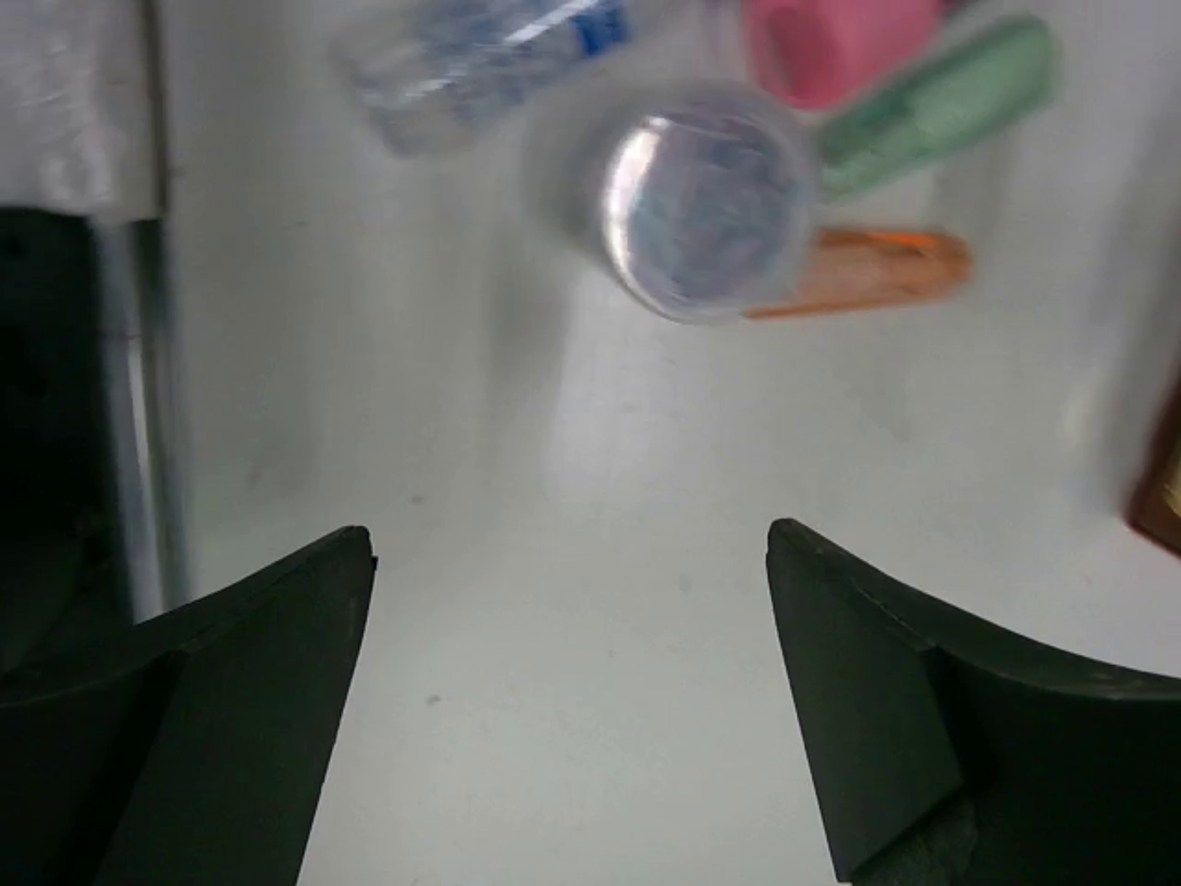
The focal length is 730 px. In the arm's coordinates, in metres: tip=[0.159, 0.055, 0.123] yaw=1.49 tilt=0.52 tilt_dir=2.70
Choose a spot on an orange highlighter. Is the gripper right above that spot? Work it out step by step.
Orange highlighter: pixel (858, 268)
Where the gripper would land: (516, 390)
Error right in the image ≈ 0.113 m
Error up in the image ≈ 0.037 m
Image right, in the arm's axes = (cos(yaw), sin(yaw)) = (cos(1.49), sin(1.49)) = (0.081, 0.997)
Image up, in the arm's axes = (-sin(yaw), cos(yaw)) = (-0.997, 0.081)
Move = error right × image right + error up × image up = 0.113 × (0.081, 0.997) + 0.037 × (-0.997, 0.081) = (-0.028, 0.116) m
New position = tip + move = (0.159, 0.055) + (-0.028, 0.116) = (0.131, 0.171) m
Length of the move = √((-0.028)² + 0.116²) = 0.119 m
Lined up (within 0.02 m)? 0.119 ≥ 0.02, so no
